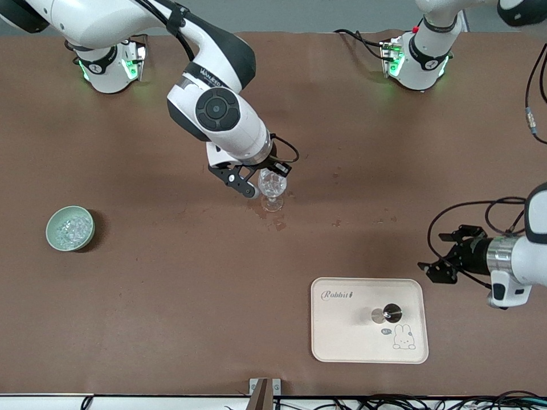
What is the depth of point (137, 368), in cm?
98.7
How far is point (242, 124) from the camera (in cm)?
57.4
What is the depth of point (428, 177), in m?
1.166
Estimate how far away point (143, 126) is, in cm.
125.0
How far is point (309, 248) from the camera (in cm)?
109.0
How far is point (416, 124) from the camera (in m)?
1.228
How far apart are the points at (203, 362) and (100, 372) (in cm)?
26.9
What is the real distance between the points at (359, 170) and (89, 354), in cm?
93.4
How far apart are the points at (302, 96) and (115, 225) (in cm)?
73.6
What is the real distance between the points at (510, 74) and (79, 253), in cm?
152.4
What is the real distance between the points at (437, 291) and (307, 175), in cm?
49.6
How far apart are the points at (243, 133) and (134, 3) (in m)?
0.275
